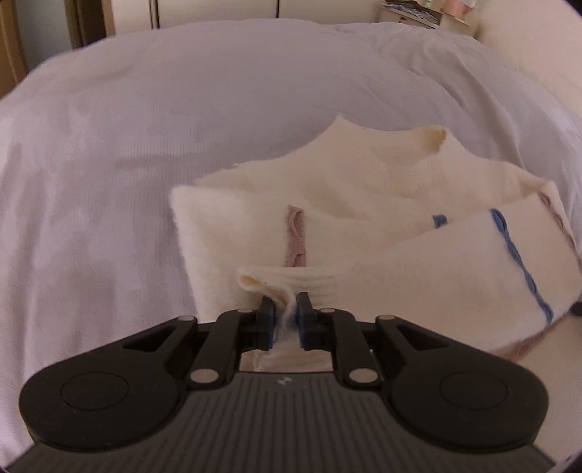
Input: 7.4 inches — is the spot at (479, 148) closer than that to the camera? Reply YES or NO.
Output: NO
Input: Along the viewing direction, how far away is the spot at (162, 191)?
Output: 210 millimeters
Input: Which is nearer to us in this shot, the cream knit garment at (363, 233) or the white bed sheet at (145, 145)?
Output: The cream knit garment
